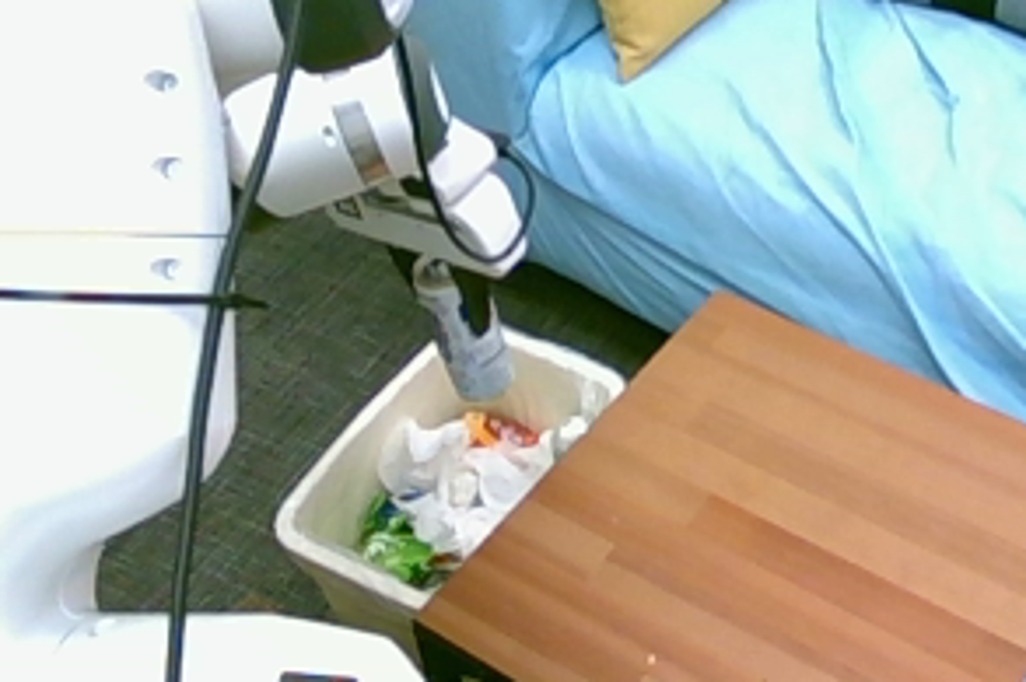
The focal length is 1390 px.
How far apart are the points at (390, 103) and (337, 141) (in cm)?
4.3
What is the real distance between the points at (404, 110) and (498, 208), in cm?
15.6
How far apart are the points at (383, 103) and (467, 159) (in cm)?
12.9
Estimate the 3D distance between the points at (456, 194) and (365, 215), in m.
0.14
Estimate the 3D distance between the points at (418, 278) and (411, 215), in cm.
9.1
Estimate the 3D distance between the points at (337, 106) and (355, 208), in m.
0.23
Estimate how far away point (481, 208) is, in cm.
105.7
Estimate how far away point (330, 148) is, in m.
0.92
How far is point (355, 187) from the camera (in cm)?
95.2
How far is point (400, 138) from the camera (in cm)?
93.4
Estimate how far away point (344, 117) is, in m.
0.93
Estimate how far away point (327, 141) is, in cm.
92.2
